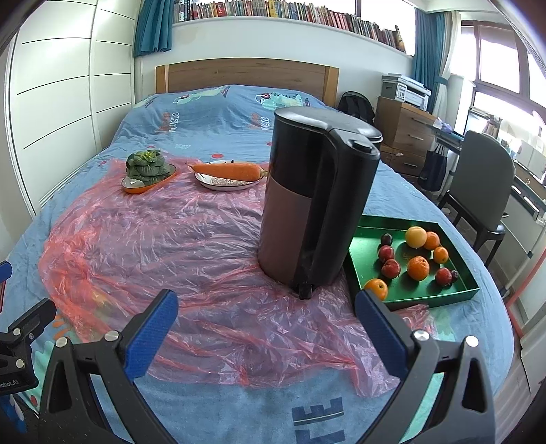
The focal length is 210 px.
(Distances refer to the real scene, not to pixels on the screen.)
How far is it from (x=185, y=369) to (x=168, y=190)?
416 mm

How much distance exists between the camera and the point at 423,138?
143.4 centimetres

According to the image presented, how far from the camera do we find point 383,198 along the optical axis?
21.49 inches

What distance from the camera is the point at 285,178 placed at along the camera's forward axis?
229 millimetres

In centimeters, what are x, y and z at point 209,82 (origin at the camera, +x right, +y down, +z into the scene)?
(-51.5, -116.4, 142.2)

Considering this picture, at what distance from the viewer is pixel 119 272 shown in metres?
0.278

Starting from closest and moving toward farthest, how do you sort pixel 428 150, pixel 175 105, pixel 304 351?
pixel 304 351, pixel 175 105, pixel 428 150

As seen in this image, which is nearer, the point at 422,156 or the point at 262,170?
the point at 262,170

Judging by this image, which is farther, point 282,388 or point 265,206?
point 265,206

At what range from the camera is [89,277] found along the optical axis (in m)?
0.252

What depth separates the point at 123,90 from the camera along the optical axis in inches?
46.88

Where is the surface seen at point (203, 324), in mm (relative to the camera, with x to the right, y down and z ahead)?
(-88, 129, 234)

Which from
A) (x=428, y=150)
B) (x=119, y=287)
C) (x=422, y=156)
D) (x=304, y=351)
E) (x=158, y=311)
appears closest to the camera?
(x=158, y=311)

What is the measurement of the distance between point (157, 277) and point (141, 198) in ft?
0.857

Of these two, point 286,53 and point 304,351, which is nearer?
point 304,351

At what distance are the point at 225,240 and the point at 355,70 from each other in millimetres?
1948

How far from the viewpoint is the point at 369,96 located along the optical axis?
157.5 cm

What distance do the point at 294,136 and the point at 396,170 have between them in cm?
182.7

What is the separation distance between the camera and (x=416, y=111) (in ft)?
4.225

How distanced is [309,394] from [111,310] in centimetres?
28.9

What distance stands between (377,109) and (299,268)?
1993mm

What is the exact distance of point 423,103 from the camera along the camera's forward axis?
1.340 meters

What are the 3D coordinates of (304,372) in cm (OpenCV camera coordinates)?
(3.8, 17.2, 19.6)
